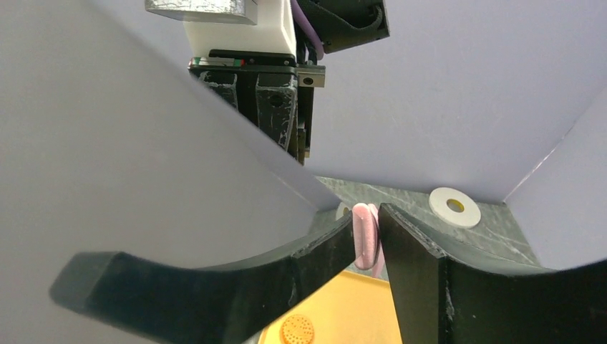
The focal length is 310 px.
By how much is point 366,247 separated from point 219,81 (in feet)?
0.37

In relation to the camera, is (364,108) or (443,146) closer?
(364,108)

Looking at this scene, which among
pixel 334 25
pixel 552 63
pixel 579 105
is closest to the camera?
pixel 334 25

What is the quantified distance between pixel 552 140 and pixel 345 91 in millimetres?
477

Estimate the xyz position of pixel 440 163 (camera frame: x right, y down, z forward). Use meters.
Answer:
(0.313, -0.016, 0.737)

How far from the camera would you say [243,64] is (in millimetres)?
169

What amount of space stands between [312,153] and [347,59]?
0.23 meters

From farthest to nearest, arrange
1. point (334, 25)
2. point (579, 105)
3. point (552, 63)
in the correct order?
point (579, 105) > point (552, 63) > point (334, 25)

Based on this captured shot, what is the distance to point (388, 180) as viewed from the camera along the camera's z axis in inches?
30.57

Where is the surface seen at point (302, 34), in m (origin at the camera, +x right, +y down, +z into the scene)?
(-0.005, -0.097, 0.223)

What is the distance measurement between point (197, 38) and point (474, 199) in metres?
0.82

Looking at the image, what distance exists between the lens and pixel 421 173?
29.89 inches

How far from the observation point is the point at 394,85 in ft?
2.02

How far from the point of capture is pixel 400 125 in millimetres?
673

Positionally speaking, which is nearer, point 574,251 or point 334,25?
point 334,25

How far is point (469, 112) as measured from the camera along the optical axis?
0.65 m

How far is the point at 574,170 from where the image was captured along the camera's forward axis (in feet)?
2.06

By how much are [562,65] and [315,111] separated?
474 mm

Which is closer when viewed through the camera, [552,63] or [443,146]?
[552,63]

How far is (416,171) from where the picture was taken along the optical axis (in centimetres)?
75.5

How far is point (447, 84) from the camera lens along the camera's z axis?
0.61 metres

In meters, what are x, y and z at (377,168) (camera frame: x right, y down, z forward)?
(0.166, -0.004, 0.755)

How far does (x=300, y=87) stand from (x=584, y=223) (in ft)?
2.23
